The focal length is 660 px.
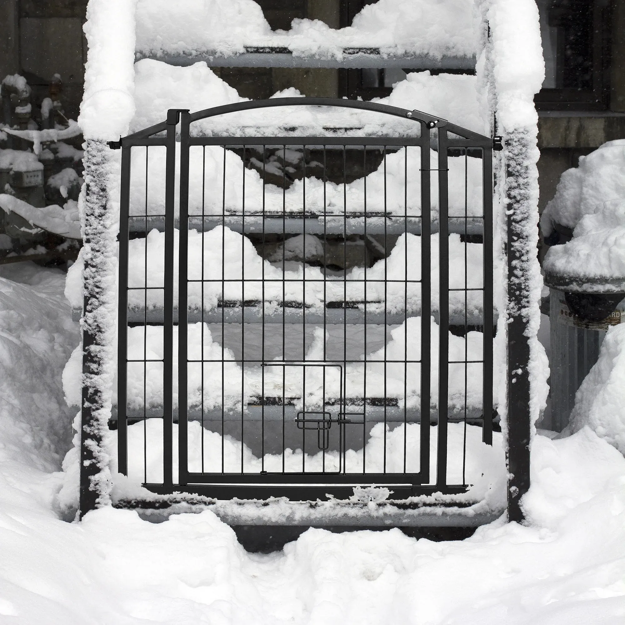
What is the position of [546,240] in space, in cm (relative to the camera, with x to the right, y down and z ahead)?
(177, -54, 502)

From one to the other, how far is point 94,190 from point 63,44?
4824 millimetres

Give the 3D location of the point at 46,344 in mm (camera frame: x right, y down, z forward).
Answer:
(-1826, 218, 4559)

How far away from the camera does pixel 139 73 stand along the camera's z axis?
3.29 metres

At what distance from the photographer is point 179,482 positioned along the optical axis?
293 centimetres

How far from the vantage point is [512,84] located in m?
2.80

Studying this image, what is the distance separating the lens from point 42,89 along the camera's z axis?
7.05 metres

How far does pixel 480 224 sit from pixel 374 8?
4.22ft

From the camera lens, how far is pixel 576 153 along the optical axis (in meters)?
6.13

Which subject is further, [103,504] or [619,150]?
[619,150]

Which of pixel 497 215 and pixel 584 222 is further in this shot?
pixel 584 222

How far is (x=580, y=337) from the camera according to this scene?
4.24 meters

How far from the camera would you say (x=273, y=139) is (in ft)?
9.51

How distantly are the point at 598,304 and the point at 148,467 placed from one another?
277 cm

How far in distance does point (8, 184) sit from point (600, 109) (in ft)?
20.1

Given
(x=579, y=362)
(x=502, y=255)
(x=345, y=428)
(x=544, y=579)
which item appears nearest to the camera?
(x=544, y=579)

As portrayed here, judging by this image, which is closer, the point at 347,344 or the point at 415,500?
the point at 415,500

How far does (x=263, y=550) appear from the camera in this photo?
298cm

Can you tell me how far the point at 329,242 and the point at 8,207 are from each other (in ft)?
12.0

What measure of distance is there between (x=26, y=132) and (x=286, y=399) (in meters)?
5.60

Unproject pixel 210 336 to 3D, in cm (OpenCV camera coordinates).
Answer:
(-50, 12, 326)

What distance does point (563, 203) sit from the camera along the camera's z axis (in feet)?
15.4

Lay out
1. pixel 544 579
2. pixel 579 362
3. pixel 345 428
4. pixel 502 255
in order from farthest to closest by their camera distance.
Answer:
1. pixel 579 362
2. pixel 345 428
3. pixel 502 255
4. pixel 544 579
